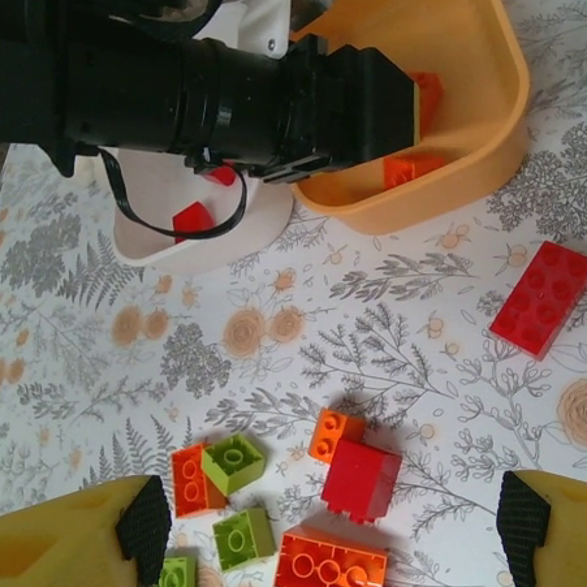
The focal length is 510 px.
> In pixel coordinates where y counts downward from the top row, which of the orange lego at pixel (333, 426) or the lime green lego at pixel (244, 538) has the larger y value?
the lime green lego
> If the red block at pixel (560, 273) were nudged slightly to the right in the image, would the gap between it and the orange lego at pixel (333, 426) in the photo shrink?
no
> If I'm facing the camera, should I look to my left or right of the lime green lego at pixel (244, 538) to find the red block at pixel (560, 273)?
left
> In a horizontally flipped copy of this photo, which side would the orange lego at pixel (333, 426) be on compared with the small green brick at pixel (233, 462), right or left?
left
> If someone slid the lime green lego at pixel (244, 538) farther out on the gripper's same side, would it move left or right as seen by the camera?
left
